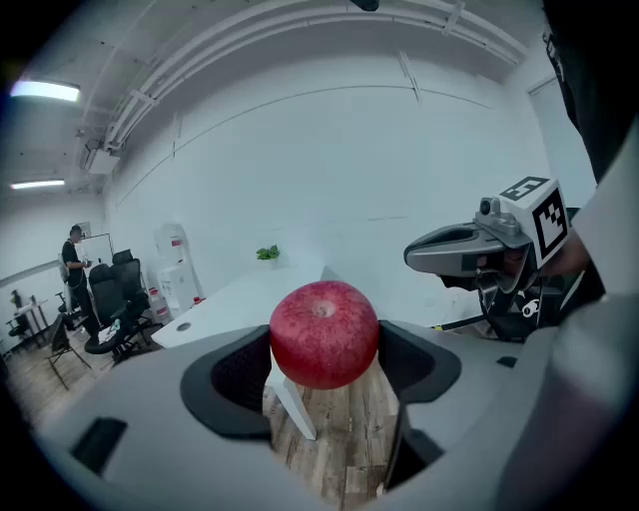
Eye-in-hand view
What depth would a depth sensor at the camera report for the spot at (278, 261)? Report lengths in centimetres.
120.3
From the camera's point of view, is the spot at (381, 184) or the spot at (184, 211) farther away?
spot at (184, 211)
Check whether the distance from the camera to the spot at (451, 290) is below 200 cm.
yes
I need the actual distance from the spot at (436, 288) to the spot at (393, 313), not the on-screen one. Report lengths in centimetres.
44.4
What's the camera depth reading for the spot at (183, 270)? Report lengths in centimetres.
125.2
Camera distance of the spot at (393, 313)? Report lengths in centimetres.
118.9
Estimate the distance from the camera to the spot at (436, 288). Report lengths in centimetres.
110.8
Estimate, in the real 3D scene, the distance from the spot at (451, 290) to the spot at (184, 211). Report lengths in centimetres.
275.5
